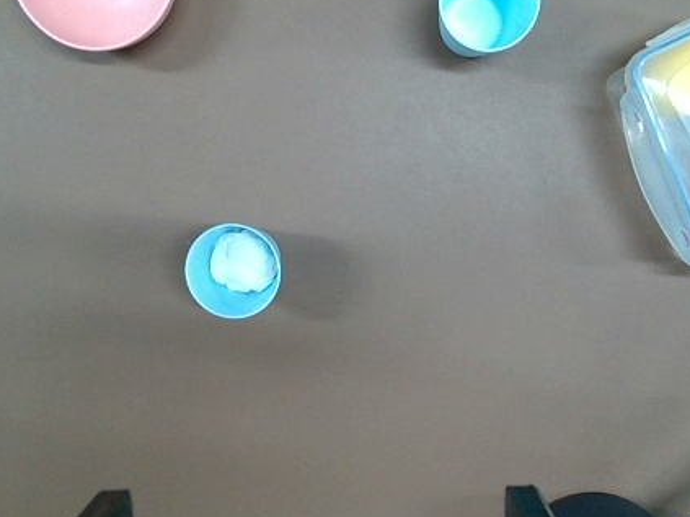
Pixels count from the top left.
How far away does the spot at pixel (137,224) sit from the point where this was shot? 58.5 centimetres
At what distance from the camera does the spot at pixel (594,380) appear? 59.3 centimetres
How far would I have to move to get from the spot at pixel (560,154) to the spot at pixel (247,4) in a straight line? 30.8 centimetres
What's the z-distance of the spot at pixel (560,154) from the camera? 56.5 centimetres
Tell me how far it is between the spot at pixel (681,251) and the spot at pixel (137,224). 48.1 centimetres
